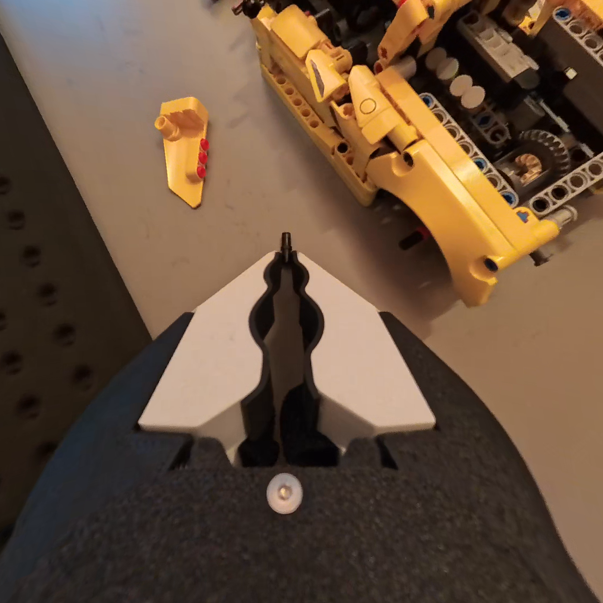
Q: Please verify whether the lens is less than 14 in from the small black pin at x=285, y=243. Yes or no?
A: yes
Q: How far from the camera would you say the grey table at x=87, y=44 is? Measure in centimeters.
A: about 17.1 cm
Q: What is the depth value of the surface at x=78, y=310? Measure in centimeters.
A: about 13.5 cm
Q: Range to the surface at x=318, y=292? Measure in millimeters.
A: about 105 mm
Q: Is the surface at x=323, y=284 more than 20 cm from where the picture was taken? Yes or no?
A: no
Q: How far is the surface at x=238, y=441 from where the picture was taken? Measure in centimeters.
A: about 7.5 cm
